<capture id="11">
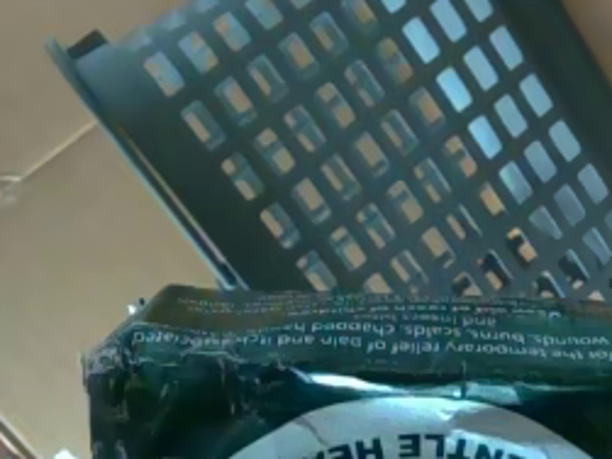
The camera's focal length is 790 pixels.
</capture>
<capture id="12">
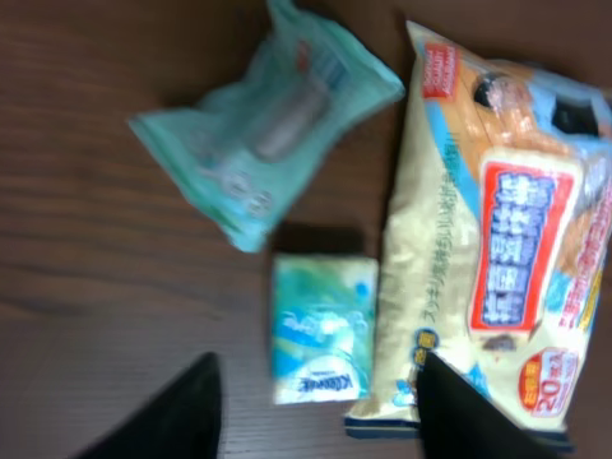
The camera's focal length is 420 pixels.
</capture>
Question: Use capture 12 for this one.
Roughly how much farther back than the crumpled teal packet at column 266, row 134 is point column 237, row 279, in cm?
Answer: roughly 3.8 cm

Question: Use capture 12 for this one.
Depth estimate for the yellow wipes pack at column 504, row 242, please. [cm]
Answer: roughly 20.6 cm

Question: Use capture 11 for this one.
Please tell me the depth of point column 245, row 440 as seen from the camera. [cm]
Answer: roughly 7.1 cm

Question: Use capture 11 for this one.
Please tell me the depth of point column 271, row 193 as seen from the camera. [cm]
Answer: roughly 46.4 cm

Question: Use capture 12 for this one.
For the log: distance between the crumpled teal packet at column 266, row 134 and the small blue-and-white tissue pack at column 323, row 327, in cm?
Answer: roughly 9.6 cm

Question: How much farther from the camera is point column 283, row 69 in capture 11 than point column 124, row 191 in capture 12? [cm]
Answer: 25.4 cm

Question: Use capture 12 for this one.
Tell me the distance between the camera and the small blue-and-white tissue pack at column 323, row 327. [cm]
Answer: roughly 20.2 cm

